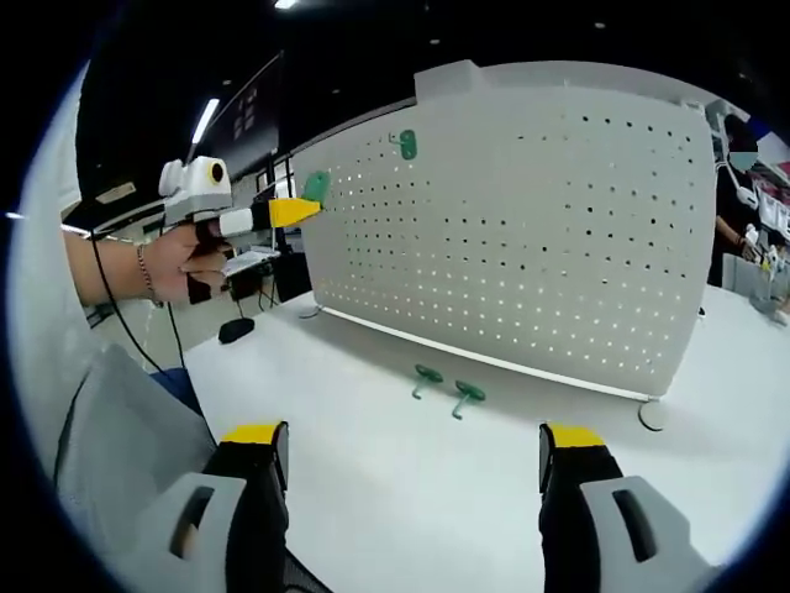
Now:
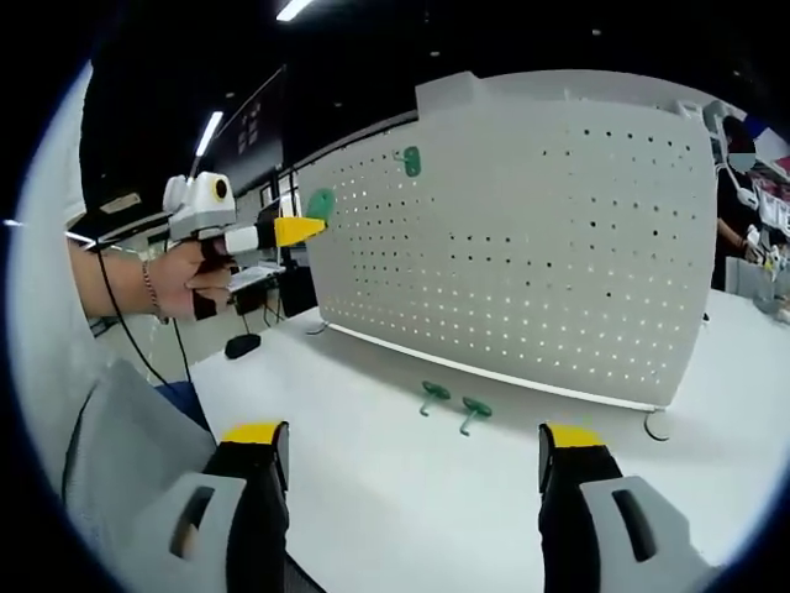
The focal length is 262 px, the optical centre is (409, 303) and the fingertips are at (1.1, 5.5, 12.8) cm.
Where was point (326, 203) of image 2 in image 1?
[321, 184]
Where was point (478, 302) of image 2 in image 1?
[472, 285]
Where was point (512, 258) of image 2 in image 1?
[508, 242]
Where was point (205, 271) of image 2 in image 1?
[199, 254]
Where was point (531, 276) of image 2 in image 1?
[526, 260]
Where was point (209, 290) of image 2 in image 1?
[203, 274]
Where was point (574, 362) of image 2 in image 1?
[568, 348]
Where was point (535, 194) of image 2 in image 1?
[531, 179]
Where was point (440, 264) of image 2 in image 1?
[434, 247]
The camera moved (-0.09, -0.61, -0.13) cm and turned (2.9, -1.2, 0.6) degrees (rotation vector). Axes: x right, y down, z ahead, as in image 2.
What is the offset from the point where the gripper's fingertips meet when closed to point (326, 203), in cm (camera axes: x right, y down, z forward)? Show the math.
Match in image 1: (321, 184)
Lens distortion: too large to triangulate
Depth by eye ≈ 23.3 cm
Right of the camera ≈ -8.1 cm
Down from the camera ≈ -9.8 cm
From the fingertips = (right, down, depth) − fingertips = (-8.1, -9.8, 23.3) − (1.1, 5.5, 12.8) = (-9.2, -15.3, 10.5) cm
Between the fingers? no
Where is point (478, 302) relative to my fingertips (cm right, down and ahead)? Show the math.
Match in image 1: (472, 285)
Lens distortion: small
Without the rotation = (472, 285) rotated by (-2.9, 1.2, -0.6) degrees = (478, 298)
Parallax in y = 298 − 302 = -4 px, too small to triangulate
Depth by eye ≈ 34.7 cm
Right of the camera ≈ 9.3 cm
Down from the camera ≈ -0.2 cm
From the fingertips = (right, down, depth) − fingertips = (9.3, -0.2, 34.7) − (1.1, 5.5, 12.8) = (8.2, -5.7, 21.9) cm
Between the fingers? no
